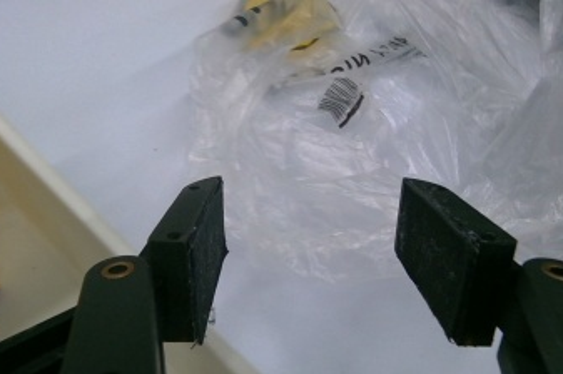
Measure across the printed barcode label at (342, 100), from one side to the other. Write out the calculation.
Physical size ≈ 2.5 cm
Edge pixels: (328, 89), (355, 111)
Size in pixels = √((355 − 328)² + (111 − 89)²) = 35 px
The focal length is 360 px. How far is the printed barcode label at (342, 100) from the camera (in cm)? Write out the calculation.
Distance from the camera = focal length × physical size ÷ size in pixels = 360 × 2.5 ÷ 35 = 25.7 cm
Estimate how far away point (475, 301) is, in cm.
7.4
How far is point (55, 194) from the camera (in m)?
0.113
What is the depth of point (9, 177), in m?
0.142
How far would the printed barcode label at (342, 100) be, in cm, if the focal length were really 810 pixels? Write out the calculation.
Distance from the camera = focal length × physical size ÷ size in pixels = 810 × 2.5 ÷ 35 = 57.9 cm
